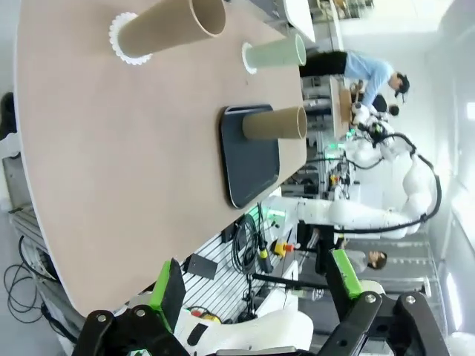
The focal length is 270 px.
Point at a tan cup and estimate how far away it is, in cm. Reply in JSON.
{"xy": [286, 122], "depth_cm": 63.5}
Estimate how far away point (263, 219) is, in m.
1.16
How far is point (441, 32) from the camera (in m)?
2.64
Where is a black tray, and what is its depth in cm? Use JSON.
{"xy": [251, 162], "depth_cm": 75.8}
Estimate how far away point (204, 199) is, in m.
0.58
